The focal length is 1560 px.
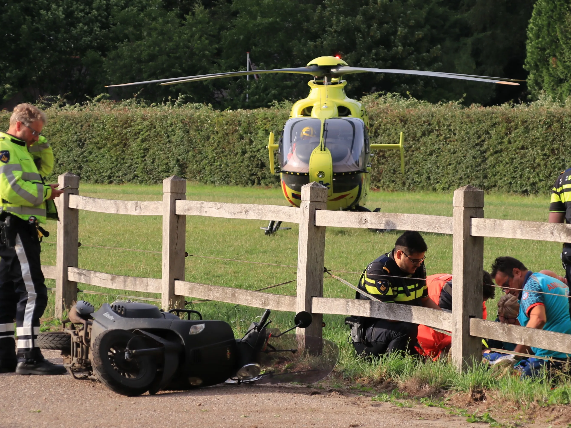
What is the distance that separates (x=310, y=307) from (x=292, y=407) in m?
2.61

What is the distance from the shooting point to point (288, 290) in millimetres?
20176

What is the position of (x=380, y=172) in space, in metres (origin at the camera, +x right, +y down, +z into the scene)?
(3.40, -1.49, 56.08)

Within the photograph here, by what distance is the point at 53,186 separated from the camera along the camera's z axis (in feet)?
39.8

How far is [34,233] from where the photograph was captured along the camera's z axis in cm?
1183

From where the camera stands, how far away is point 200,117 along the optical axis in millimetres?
60667

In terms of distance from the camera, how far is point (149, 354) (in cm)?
1010

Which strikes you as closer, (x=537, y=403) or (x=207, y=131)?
(x=537, y=403)

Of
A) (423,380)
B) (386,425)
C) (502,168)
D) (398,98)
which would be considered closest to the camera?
(386,425)

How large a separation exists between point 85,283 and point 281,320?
1.99 m

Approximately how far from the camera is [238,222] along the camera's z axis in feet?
119

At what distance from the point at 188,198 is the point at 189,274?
1036 inches

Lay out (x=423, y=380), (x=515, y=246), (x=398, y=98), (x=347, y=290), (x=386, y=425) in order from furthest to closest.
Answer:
1. (x=398, y=98)
2. (x=515, y=246)
3. (x=347, y=290)
4. (x=423, y=380)
5. (x=386, y=425)

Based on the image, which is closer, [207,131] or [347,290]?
[347,290]

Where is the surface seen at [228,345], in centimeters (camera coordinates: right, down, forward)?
(-39, 91, 1079)

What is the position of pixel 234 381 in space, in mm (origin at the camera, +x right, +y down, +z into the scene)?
(-365, 1192, 11128)

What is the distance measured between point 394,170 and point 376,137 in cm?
156

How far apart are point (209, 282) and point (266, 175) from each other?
123 ft

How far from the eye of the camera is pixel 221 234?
3167 centimetres

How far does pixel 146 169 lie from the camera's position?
63.8 metres

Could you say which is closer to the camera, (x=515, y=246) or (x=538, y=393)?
(x=538, y=393)

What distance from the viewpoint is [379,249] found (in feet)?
88.8

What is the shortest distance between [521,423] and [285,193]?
67.0 feet
